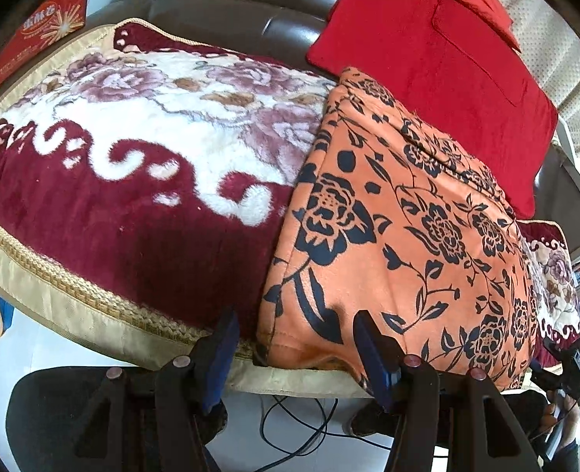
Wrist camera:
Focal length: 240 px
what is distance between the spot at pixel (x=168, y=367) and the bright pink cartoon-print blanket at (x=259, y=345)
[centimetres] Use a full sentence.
I can't tell, because I don't see any bright pink cartoon-print blanket.
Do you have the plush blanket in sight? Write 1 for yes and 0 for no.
1
